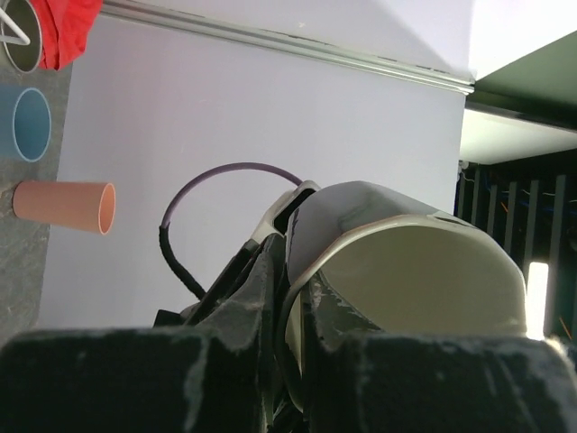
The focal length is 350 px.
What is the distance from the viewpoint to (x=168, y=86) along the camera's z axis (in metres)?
0.78

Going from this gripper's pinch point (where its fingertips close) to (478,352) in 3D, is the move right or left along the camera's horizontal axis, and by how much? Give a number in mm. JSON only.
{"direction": "right", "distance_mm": 20}

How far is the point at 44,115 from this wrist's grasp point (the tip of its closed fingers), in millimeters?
402

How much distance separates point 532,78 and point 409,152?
60.4cm

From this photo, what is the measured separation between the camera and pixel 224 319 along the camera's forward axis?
8.4 centimetres

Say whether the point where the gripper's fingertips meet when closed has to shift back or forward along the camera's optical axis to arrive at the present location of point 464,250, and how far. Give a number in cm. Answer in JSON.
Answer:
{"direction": "back", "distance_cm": 2.4}

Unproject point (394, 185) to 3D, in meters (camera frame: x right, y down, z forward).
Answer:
(0.250, -0.076, 0.875)

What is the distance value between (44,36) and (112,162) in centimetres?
28.8

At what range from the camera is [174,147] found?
0.78 metres

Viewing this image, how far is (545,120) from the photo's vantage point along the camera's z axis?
1369 millimetres

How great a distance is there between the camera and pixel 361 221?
0.11m

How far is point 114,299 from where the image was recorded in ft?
2.47

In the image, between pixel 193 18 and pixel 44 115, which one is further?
pixel 193 18

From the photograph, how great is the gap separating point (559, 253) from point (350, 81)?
1.74 metres

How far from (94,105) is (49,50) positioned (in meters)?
0.23

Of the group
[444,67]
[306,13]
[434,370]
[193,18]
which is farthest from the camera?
[444,67]

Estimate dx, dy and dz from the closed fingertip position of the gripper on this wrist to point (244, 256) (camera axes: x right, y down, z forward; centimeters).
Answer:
(-2.8, 0.6, 7.2)

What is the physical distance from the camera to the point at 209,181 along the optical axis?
794 millimetres

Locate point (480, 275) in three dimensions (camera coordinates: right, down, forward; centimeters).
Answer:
(6.6, 2.1, 12.4)

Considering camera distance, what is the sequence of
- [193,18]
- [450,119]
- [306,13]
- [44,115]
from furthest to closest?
[450,119] → [193,18] → [306,13] → [44,115]

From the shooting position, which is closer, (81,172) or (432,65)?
(81,172)

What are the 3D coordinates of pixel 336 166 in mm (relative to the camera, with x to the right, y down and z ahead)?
(103, -119, 848)

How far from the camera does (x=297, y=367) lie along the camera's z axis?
0.372 ft

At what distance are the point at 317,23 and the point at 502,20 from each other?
1.139ft

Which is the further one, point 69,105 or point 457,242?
point 69,105

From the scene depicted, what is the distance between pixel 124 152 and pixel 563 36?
900mm

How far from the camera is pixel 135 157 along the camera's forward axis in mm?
762
